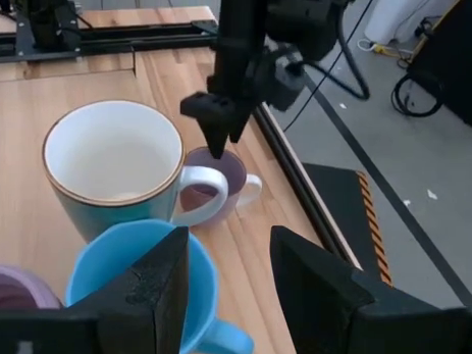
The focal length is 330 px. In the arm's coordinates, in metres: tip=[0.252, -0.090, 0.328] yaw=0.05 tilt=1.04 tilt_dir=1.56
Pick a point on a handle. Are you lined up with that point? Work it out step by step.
Handle: at (226, 343)
Spot straight below the gripper: (200, 327)
Offset right in the image ≈ 0.017 m
Offset up in the image ≈ -0.005 m
Image right, in the arm's axes = (cos(yaw), sin(yaw)) = (cos(0.05), sin(0.05)) = (0.999, 0.050)
Image up, in the arm's axes = (-sin(yaw), cos(yaw)) = (-0.050, 0.999)
Move = offset right * image right + offset up * image up = 0.017 * (0.999, 0.050) + (-0.005) * (-0.050, 0.999) = (0.017, -0.004) m
New position = tip + move = (0.252, -0.090) + (0.017, -0.004) = (0.269, -0.094) m
Distance to move = sqrt(0.017^2 + (-0.004)^2) = 0.017 m
Lined up (within 0.02 m)? 0.017 < 0.02, so yes
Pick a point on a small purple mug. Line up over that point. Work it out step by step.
Small purple mug: at (197, 194)
Spot straight below the gripper: (200, 327)
Offset right in the image ≈ 0.007 m
Offset up in the image ≈ 0.192 m
Image right, in the arm's axes = (cos(yaw), sin(yaw)) = (cos(0.05), sin(0.05)) = (0.999, 0.050)
Image up, in the arm's axes = (-sin(yaw), cos(yaw)) = (-0.050, 0.999)
Move = offset right * image right + offset up * image up = 0.007 * (0.999, 0.050) + 0.192 * (-0.050, 0.999) = (-0.003, 0.192) m
New position = tip + move = (0.252, -0.090) + (-0.003, 0.192) = (0.249, 0.102) m
Distance to move = sqrt((-0.003)^2 + 0.192^2) = 0.192 m
Lined up before the move (within 0.02 m)? 0.192 >= 0.02, so no
